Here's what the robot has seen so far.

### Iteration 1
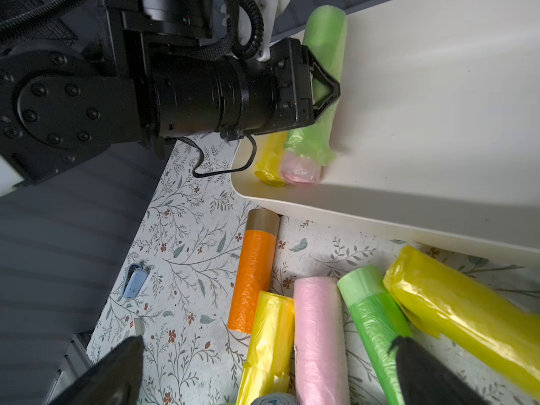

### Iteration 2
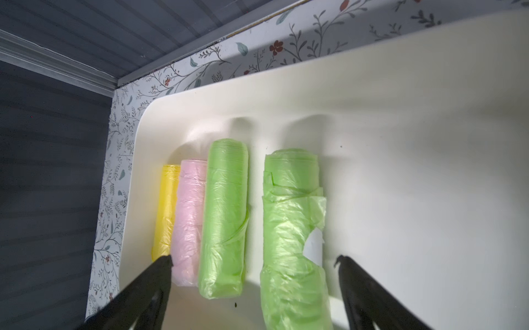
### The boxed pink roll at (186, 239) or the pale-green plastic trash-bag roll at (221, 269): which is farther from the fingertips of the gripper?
boxed pink roll

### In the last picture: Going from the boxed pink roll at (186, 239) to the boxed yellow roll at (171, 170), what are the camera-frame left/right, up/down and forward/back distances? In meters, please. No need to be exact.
0.03 left / 0.07 up / 0.04 forward

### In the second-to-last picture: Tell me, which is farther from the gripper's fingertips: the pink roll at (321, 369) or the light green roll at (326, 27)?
light green roll

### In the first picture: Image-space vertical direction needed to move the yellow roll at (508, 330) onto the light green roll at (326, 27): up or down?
up

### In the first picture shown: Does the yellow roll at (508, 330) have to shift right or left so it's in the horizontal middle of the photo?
left

